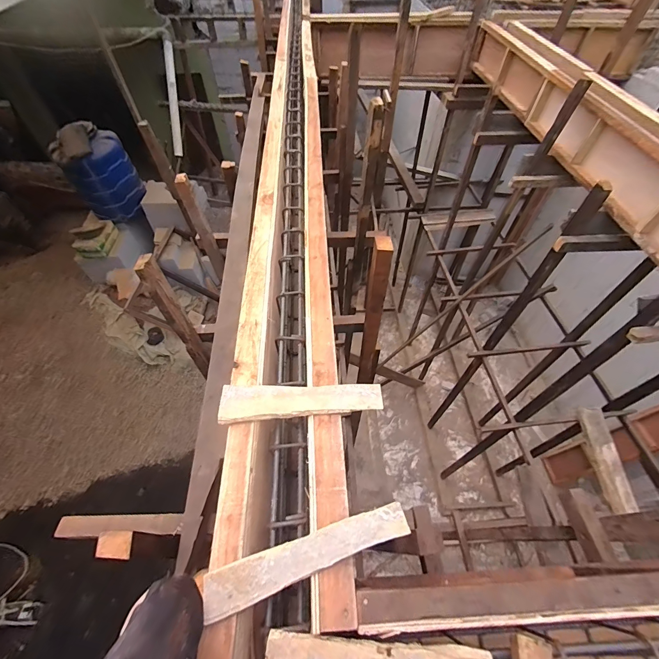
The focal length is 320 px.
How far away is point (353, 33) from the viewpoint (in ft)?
4.789

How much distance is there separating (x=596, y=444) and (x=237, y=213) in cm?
252.4

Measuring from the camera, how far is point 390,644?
1.645 ft

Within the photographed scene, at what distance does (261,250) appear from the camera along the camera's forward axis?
0.997 meters

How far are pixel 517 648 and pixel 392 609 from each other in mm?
205

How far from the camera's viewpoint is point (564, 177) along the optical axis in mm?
1967

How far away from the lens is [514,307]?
229.8cm

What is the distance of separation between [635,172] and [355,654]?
210.0cm

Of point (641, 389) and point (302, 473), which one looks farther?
point (641, 389)

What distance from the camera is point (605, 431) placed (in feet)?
6.667

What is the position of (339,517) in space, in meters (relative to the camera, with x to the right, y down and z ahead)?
(0.018, 0.336, 0.586)

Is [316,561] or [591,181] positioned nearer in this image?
[316,561]

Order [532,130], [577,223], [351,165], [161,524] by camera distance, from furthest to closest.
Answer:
[532,130], [351,165], [577,223], [161,524]

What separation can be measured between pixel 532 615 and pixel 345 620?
28.9cm

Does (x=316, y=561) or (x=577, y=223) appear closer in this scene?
(x=316, y=561)

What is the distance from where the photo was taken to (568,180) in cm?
198.9

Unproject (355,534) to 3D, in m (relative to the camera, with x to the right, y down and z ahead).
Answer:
(0.043, 0.348, 0.557)

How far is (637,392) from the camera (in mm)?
2057

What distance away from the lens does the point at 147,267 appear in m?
0.964

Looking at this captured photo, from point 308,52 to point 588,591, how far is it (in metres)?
2.755

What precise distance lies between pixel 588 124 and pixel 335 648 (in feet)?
7.820

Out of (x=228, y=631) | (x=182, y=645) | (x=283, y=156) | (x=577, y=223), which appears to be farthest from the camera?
(x=577, y=223)

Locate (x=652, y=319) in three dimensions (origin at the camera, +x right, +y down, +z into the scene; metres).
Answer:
(1.303, -0.042, 1.319)
